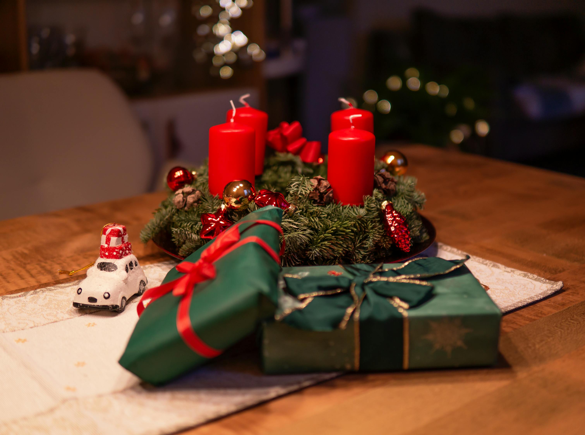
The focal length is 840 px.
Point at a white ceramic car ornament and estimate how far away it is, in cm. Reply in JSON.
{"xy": [111, 274], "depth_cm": 91.5}
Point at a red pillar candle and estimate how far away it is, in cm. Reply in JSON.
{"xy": [230, 154], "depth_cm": 103.4}
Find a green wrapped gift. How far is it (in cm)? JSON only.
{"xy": [381, 319], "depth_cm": 78.4}
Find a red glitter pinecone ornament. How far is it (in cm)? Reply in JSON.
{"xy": [396, 226], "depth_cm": 98.5}
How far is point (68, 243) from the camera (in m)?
1.127
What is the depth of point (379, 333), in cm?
79.1
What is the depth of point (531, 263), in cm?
107.8
